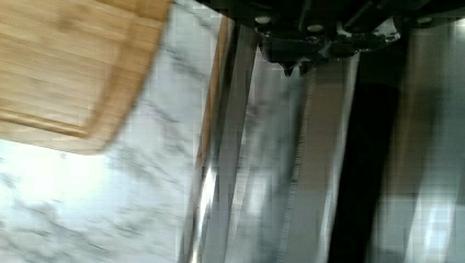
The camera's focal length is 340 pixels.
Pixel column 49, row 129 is 1.9 centimetres above the counter.
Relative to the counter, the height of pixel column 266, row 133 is 4.7 centimetres.
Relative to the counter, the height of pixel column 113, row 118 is 2.1 centimetres.
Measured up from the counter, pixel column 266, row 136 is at 4.7 centimetres.
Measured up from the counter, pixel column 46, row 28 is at 1.9 centimetres.
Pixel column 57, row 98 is 1.9 centimetres above the counter.
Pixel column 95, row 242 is 0.0 centimetres above the counter.
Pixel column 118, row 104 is 2.0 centimetres above the counter.
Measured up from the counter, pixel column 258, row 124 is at 4.5 centimetres.
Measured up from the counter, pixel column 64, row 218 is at 0.0 centimetres.
